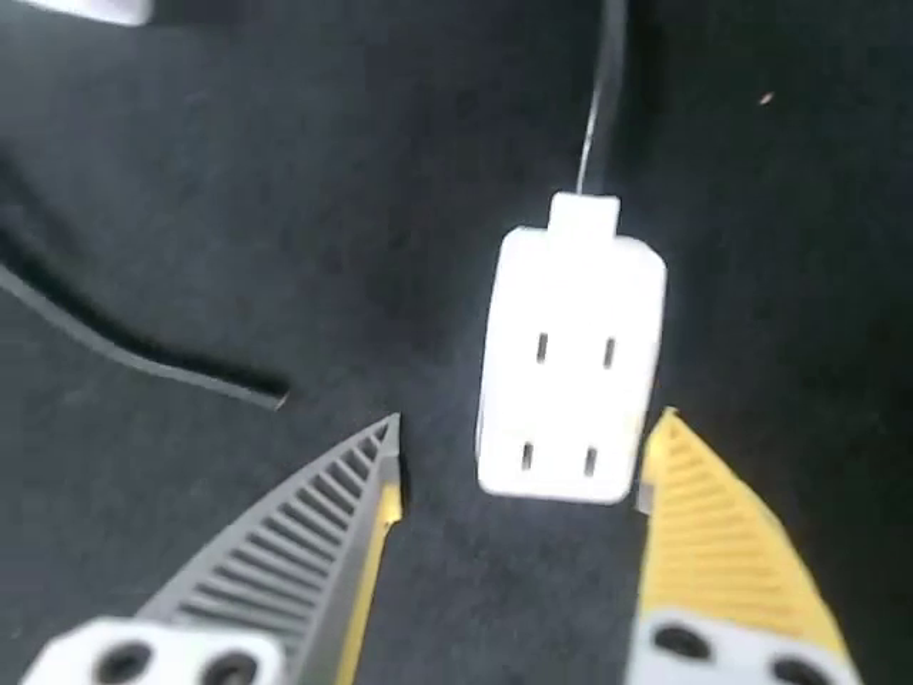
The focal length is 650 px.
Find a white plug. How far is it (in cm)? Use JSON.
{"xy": [575, 317], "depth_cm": 11.4}
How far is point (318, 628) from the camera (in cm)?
7.9
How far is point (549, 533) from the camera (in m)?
0.148
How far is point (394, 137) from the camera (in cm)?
13.0
